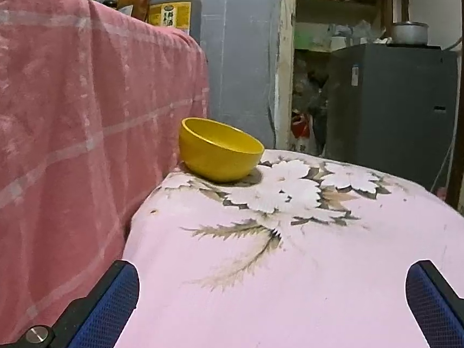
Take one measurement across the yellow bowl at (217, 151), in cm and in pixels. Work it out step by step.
Physical size ≈ 12.2 cm
Edge pixels: (179, 135), (254, 167)
Size in the image = √((254 − 179)² + (167 − 135)²) = 82 px
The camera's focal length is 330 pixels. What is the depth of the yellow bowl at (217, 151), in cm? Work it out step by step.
Distance = focal length × physical size ÷ size in the image = 330 × 12.2 ÷ 82 = 49.1 cm
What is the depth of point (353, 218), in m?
0.452
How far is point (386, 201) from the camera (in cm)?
50.2
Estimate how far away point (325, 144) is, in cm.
190.0
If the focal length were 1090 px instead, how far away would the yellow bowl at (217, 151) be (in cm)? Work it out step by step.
Distance = focal length × physical size ÷ size in the image = 1090 × 12.2 ÷ 82 = 162.2 cm
